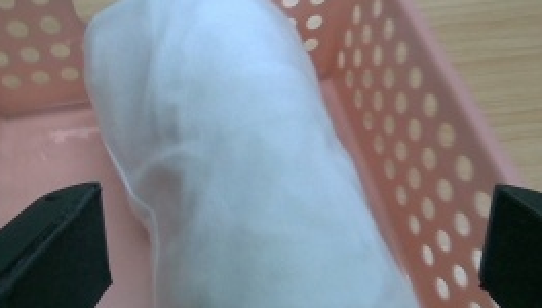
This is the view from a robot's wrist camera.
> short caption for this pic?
White bundle in a pink basket
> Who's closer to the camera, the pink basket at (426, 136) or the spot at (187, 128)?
The spot at (187, 128).
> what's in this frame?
A soft white bundle lies in a pink perforated basket on a wood-grain surface, with black gripper tips at the left and right edges.
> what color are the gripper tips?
The gripper tips are black.
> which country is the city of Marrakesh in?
Marrakesh is in Morocco.
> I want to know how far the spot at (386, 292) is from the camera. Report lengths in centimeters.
12.4 cm.
